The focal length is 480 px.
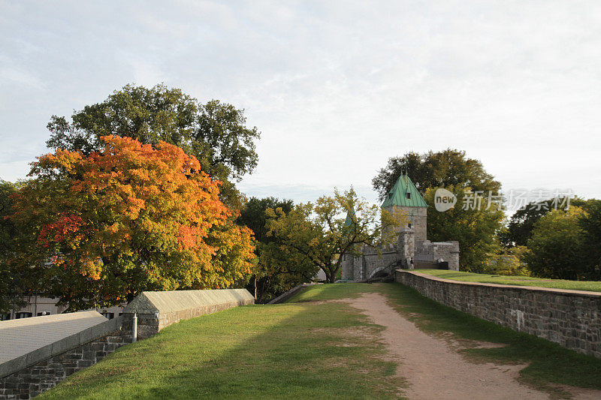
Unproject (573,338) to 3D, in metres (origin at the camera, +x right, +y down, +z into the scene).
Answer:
(4.75, 2.42, 8.39)

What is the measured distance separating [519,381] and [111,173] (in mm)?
16157

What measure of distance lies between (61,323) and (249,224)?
29776 millimetres

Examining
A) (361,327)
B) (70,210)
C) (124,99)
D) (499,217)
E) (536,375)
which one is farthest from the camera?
(499,217)

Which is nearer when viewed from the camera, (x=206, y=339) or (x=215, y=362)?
(x=215, y=362)

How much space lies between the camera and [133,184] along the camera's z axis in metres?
19.4

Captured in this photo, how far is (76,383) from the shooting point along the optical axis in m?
7.81

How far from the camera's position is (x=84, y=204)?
741 inches

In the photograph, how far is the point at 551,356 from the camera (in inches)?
334

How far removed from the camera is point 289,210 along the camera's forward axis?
159 ft

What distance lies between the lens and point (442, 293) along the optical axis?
59.9 ft

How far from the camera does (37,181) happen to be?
2016 cm

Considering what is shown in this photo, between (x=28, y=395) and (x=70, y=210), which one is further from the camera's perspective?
(x=70, y=210)

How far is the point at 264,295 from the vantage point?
48000 mm

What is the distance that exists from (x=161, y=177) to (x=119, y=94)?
10.8 m

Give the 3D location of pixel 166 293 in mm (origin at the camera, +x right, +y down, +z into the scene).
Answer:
(-3532, 2453, 12703)

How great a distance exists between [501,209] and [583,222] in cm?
2761

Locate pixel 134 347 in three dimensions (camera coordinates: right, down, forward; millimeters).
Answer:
(-3450, 3053, 10000)

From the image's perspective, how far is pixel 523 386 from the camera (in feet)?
22.8

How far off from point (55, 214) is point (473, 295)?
621 inches

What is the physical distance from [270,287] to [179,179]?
1110 inches

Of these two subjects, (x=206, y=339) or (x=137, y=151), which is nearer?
(x=206, y=339)

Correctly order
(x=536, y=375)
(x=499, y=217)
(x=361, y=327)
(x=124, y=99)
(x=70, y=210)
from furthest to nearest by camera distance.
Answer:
(x=499, y=217), (x=124, y=99), (x=70, y=210), (x=361, y=327), (x=536, y=375)
